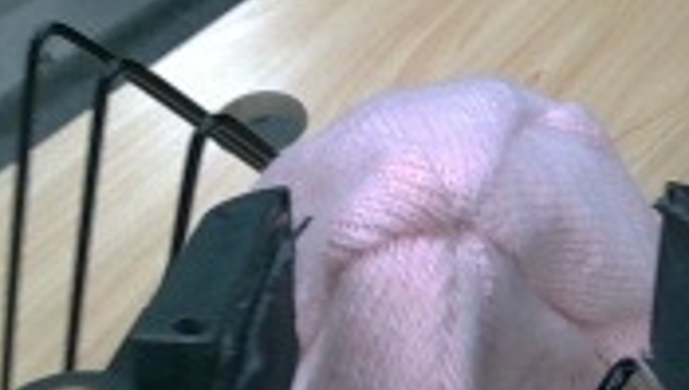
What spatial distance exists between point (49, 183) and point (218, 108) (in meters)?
0.093

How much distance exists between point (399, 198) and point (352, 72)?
354 millimetres

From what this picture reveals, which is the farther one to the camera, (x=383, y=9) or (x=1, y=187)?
(x=383, y=9)

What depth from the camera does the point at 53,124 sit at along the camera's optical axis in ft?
4.582

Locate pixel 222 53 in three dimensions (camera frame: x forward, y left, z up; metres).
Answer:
(0.487, 0.068, 0.080)

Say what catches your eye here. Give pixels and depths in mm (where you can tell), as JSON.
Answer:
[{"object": "pink knitted hat", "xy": [442, 325], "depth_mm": 111}, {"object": "black wire pyramid rack", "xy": [116, 155]}]

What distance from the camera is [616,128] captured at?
415mm

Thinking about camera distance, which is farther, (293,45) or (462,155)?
(293,45)

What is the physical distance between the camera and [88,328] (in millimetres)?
367

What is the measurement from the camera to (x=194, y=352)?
0.072 m

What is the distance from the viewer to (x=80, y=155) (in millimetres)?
441

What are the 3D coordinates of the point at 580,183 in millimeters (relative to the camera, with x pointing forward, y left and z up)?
(144, -40, 2)

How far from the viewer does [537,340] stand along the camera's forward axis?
0.446 ft

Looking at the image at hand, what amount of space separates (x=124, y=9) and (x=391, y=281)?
157.9 centimetres

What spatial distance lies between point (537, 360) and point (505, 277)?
0.021 metres

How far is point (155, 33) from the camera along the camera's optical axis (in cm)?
154.2

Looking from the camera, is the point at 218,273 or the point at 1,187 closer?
the point at 218,273

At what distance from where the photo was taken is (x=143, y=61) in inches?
58.74
